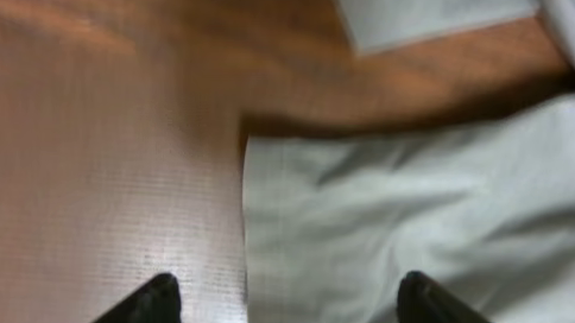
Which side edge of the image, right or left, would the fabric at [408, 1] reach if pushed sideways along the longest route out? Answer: Left
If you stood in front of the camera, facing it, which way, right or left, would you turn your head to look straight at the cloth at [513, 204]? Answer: Left
